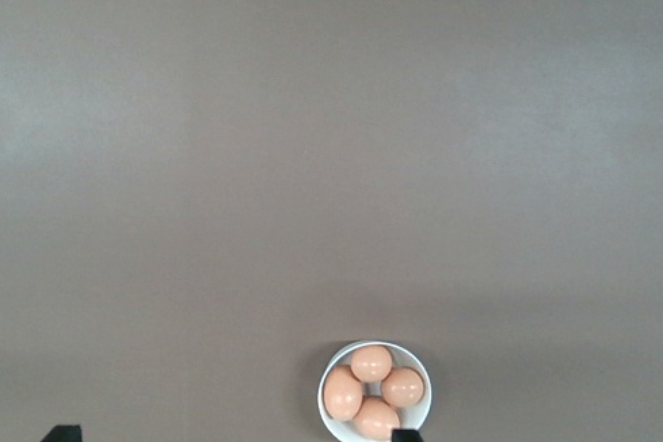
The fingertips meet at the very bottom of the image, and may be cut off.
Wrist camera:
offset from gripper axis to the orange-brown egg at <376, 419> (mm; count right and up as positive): [115, -152]
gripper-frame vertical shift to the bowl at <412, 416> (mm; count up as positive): -161
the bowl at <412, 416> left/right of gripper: right
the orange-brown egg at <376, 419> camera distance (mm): 524
